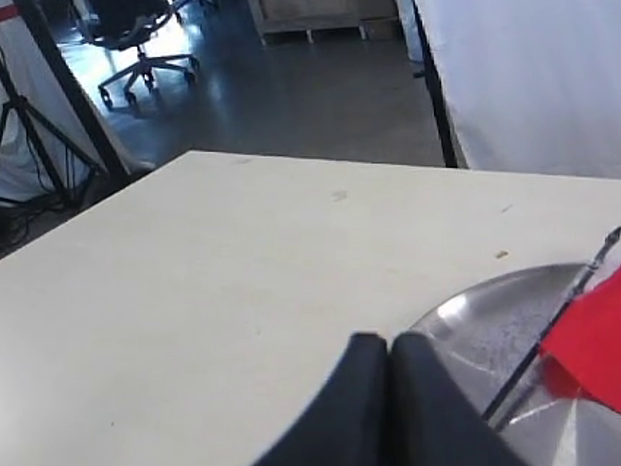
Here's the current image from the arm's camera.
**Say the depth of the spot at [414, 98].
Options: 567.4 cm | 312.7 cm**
312.7 cm

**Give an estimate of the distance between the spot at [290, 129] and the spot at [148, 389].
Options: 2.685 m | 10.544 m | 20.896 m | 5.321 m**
2.685 m

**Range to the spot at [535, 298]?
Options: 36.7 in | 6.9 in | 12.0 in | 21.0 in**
21.0 in

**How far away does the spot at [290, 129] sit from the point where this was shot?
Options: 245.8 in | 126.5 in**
126.5 in

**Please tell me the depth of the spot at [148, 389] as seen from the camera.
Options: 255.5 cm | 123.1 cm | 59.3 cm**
59.3 cm

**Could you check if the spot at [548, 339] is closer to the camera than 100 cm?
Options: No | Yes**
Yes

